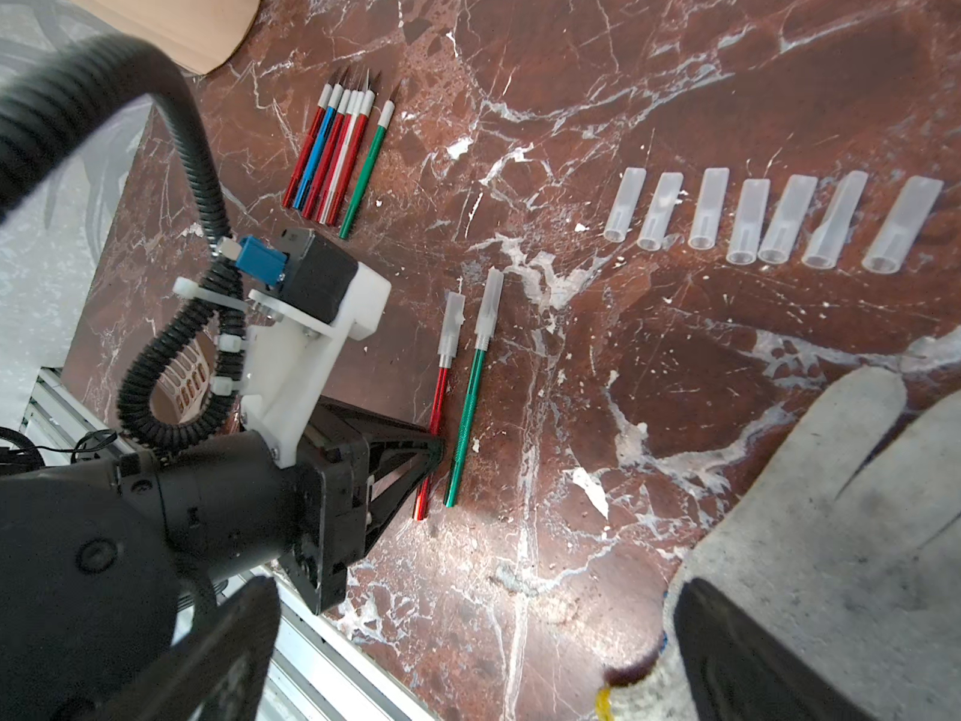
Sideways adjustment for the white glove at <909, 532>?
right by 17.3 centimeters
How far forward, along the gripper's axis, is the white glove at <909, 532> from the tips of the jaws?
5.5 centimeters
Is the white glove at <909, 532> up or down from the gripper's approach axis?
down
